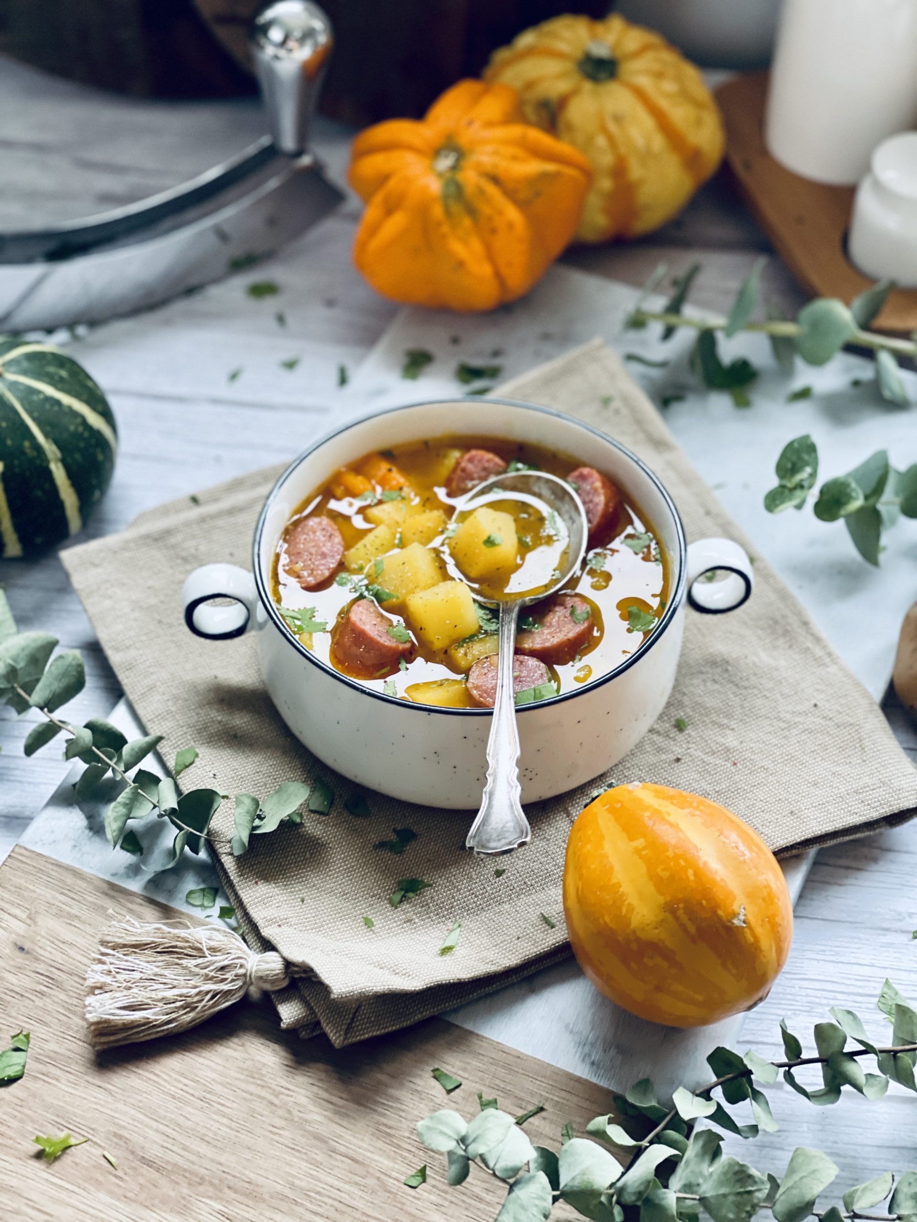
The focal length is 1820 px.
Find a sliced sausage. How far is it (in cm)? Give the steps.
Location: (488, 677)
Edges: (468, 686), (547, 668)
Span in pixels = √((547 − 468)² + (686 − 668)²) = 81 px
Physical span ≈ 2.7 cm
Depth = focal length × physical span ÷ span in pixels = 1820 × 2.7 ÷ 81 = 60.7 cm
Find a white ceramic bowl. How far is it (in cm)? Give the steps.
Location: (457, 737)
Edges: (198, 634), (746, 595)
Span in pixels = √((746 − 198)² + (634 − 595)²) = 549 px
Physical span ≈ 18.7 cm
Depth = focal length × physical span ÷ span in pixels = 1820 × 18.7 ÷ 549 = 62.0 cm
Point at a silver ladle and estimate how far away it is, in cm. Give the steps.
Location: (505, 731)
Edges: (490, 852), (546, 474)
Span in pixels = √((546 − 490)² + (852 − 474)²) = 382 px
Physical span ≈ 12.1 cm
Depth = focal length × physical span ÷ span in pixels = 1820 × 12.1 ÷ 382 = 57.6 cm
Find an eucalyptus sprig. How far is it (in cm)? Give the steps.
Location: (782, 332)
Edges: (627, 318), (916, 347)
Span in pixels = √((916 − 627)² + (347 − 318)²) = 290 px
Physical span ≈ 12.6 cm
Depth = focal length × physical span ÷ span in pixels = 1820 × 12.6 ÷ 290 = 79.1 cm
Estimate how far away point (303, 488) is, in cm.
66.3
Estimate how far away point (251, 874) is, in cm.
61.1
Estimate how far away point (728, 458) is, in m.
0.777
